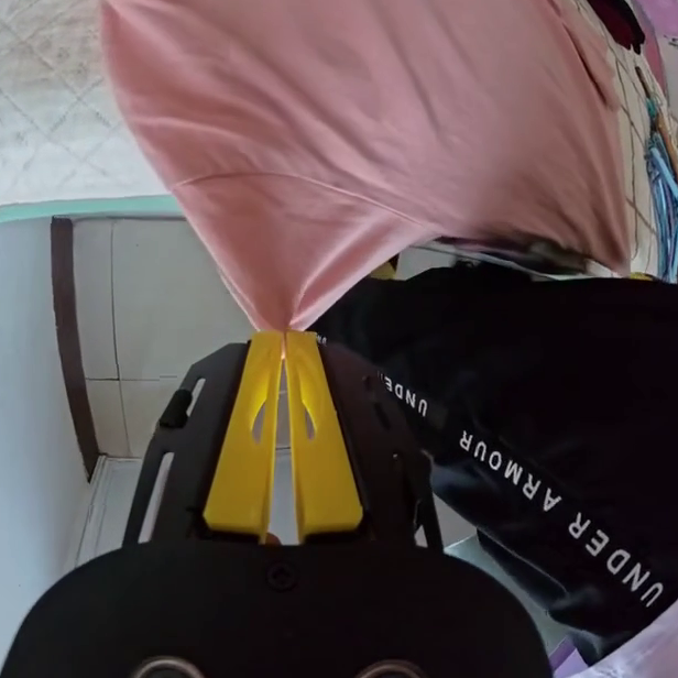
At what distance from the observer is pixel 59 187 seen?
133 millimetres

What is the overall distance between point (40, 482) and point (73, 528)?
0.970 feet

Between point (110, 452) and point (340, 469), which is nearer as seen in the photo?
point (340, 469)

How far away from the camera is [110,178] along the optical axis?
148mm

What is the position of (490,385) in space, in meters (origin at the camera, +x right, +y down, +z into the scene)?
(0.134, 0.040, 0.258)

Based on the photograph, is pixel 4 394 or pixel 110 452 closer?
pixel 4 394

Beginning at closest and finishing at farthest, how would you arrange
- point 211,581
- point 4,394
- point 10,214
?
point 211,581 < point 10,214 < point 4,394

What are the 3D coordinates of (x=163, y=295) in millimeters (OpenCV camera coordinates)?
(-590, -152, 926)

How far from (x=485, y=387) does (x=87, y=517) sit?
1231 millimetres

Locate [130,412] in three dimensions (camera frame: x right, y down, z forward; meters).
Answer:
(-0.798, 0.293, 0.992)

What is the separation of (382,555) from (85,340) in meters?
1.212

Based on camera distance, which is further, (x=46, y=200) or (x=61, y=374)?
(x=61, y=374)

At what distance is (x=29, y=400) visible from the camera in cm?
50.2

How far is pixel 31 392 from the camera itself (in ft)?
1.693

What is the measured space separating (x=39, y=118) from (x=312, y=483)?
0.753ft

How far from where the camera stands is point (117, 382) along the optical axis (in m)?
0.942

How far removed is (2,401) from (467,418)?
0.832 meters

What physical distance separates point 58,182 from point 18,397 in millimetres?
698

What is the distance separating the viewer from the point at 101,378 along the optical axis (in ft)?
3.000

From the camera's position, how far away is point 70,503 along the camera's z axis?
0.663 meters

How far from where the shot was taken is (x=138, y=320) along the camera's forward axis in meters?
0.916

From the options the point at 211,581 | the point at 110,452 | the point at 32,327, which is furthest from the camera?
the point at 110,452

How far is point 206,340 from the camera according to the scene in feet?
3.363
